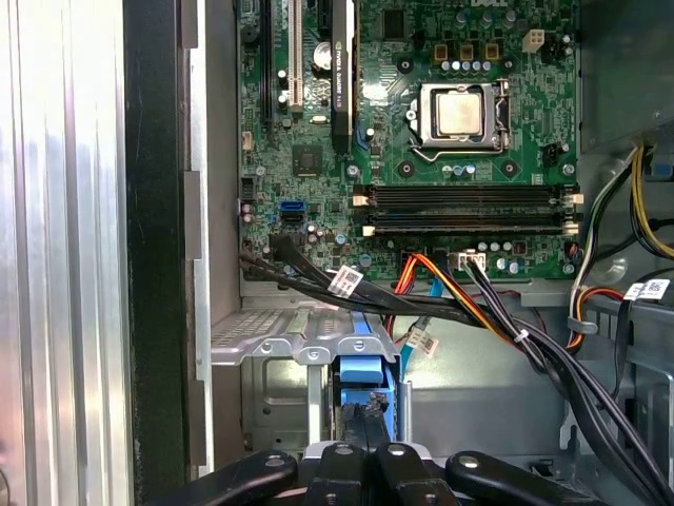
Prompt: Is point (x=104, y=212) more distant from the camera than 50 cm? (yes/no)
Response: No.

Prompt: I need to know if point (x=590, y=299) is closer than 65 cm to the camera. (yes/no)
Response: Yes.

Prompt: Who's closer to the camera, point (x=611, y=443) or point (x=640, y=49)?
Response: Point (x=611, y=443).

